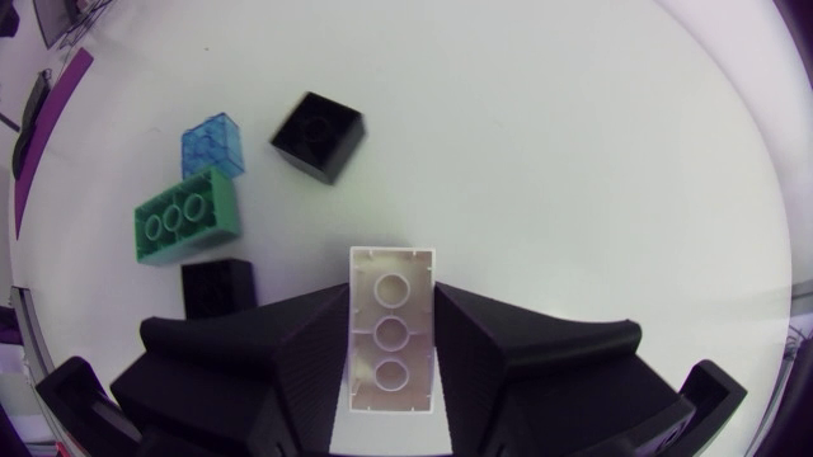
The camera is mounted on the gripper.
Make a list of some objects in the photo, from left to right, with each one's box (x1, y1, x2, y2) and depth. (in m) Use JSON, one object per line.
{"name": "green toy brick", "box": [135, 168, 240, 265], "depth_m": 0.117}
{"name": "clear blue toy brick", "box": [182, 113, 244, 179], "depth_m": 0.124}
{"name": "black toy brick", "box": [182, 259, 257, 320], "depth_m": 0.102}
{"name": "black toy brick", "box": [271, 93, 365, 184], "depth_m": 0.120}

